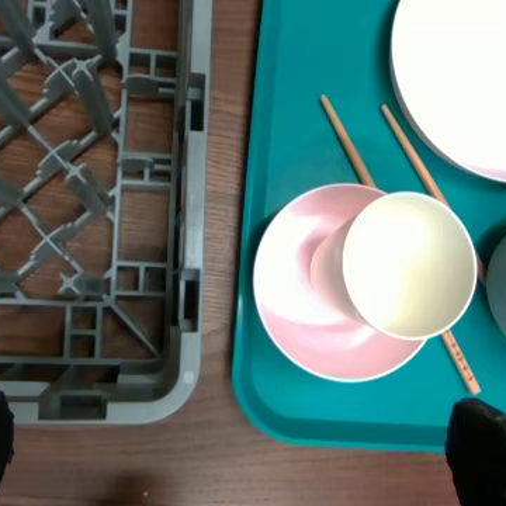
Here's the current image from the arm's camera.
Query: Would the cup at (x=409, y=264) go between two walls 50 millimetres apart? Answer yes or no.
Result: no
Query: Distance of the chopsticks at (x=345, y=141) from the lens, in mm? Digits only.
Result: 327
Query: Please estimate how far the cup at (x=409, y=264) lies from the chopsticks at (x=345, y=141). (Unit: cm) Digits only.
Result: 11.8
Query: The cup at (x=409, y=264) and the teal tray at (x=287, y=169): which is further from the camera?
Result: teal tray
